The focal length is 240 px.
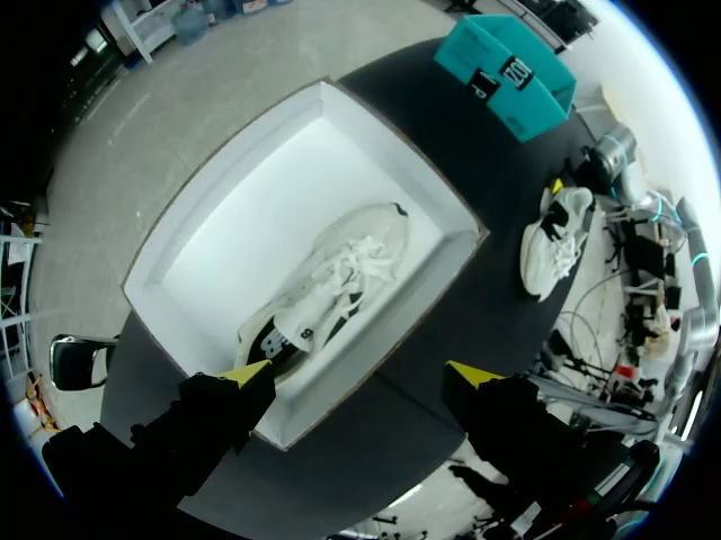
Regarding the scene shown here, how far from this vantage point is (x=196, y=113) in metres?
0.89

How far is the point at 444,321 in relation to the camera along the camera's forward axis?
368mm

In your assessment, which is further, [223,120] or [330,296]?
[223,120]

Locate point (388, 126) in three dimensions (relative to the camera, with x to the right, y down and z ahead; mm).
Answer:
(33, -178, 242)

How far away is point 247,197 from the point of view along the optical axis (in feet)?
0.99

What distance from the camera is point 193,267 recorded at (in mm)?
289

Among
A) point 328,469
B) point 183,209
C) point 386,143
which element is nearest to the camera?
point 183,209

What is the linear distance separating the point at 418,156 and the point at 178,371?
47.9 centimetres

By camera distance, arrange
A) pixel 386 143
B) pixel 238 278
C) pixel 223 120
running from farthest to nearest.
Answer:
1. pixel 223 120
2. pixel 238 278
3. pixel 386 143

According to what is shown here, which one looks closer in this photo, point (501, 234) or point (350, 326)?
point (350, 326)

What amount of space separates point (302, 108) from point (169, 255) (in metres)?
0.28

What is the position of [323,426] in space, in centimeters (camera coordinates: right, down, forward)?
(-6.2, 25.3, 33.7)

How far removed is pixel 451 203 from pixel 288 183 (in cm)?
22.5

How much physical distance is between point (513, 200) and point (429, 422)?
46.4 cm

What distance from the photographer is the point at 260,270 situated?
12.26 inches

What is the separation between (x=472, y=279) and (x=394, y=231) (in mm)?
186

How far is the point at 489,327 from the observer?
0.39 meters

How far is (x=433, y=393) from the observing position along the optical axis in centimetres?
37.2

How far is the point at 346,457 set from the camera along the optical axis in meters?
0.35

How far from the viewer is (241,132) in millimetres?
208

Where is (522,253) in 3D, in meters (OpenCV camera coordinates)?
(0.311, -0.043, 0.381)

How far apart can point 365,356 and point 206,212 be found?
292 mm

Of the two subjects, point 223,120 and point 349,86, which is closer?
point 349,86
